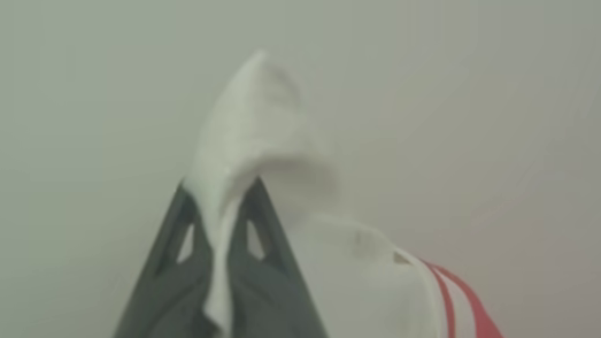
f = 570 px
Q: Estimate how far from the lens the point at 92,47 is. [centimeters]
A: About 21.7 cm.
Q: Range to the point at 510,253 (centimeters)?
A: About 28.0 cm.
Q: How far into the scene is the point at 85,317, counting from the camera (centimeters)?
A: About 24.7 cm.
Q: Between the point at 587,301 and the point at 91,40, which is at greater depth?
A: The point at 587,301.
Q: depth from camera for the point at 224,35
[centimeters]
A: About 22.5 cm.
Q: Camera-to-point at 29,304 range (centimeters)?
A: About 24.0 cm.
